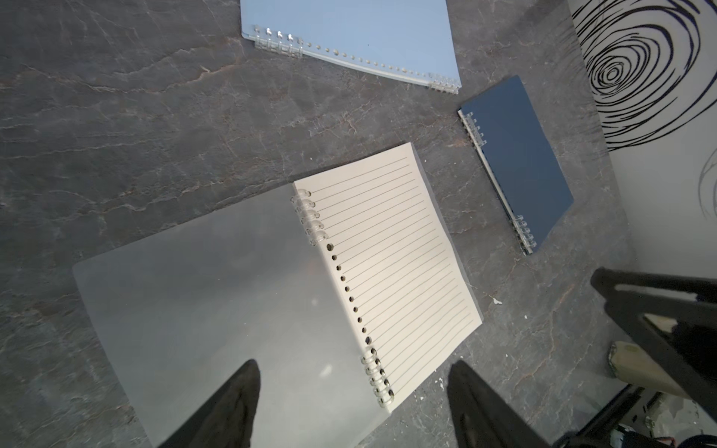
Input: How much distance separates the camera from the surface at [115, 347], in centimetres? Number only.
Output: 16.0
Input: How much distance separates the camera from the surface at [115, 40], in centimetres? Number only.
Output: 18.5
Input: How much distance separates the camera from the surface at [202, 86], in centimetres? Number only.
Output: 20.5
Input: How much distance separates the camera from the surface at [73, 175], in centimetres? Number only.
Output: 16.4
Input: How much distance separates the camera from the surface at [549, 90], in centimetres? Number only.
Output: 44.0
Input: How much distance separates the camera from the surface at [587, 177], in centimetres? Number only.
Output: 44.9
